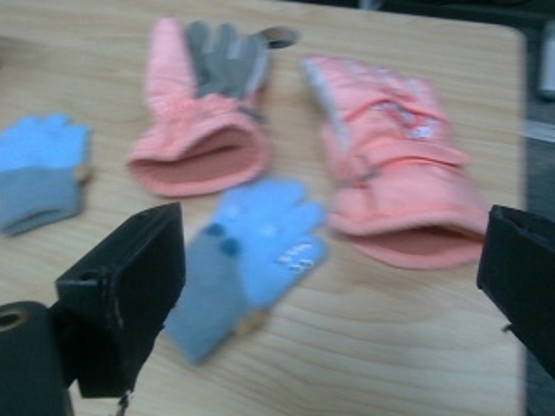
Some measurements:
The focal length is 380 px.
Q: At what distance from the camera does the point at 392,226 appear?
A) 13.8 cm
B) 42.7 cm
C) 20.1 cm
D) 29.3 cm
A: C) 20.1 cm
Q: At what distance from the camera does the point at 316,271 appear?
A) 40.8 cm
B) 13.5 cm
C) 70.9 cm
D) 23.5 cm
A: D) 23.5 cm
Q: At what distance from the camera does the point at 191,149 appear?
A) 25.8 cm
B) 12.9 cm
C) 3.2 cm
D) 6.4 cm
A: A) 25.8 cm
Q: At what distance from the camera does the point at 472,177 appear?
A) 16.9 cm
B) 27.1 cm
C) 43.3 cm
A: B) 27.1 cm
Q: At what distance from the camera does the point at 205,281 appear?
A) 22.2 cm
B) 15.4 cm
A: A) 22.2 cm
